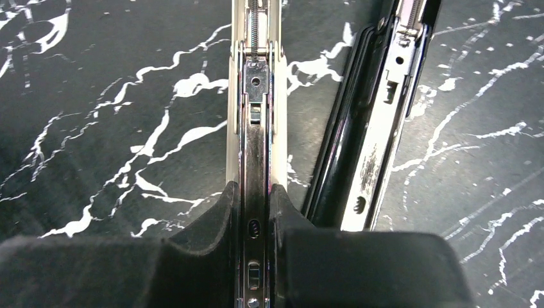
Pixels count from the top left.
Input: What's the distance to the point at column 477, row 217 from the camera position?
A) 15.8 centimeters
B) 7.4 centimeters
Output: A) 15.8 centimeters
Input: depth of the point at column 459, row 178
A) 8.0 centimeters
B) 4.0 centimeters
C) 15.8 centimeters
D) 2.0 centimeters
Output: C) 15.8 centimeters
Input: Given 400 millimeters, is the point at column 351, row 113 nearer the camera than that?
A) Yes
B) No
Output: A) Yes
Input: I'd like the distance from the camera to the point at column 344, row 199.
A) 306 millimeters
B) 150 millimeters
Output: B) 150 millimeters
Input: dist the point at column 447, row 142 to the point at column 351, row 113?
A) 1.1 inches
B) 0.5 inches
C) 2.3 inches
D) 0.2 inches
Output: C) 2.3 inches
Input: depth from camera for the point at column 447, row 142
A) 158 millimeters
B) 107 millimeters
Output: A) 158 millimeters
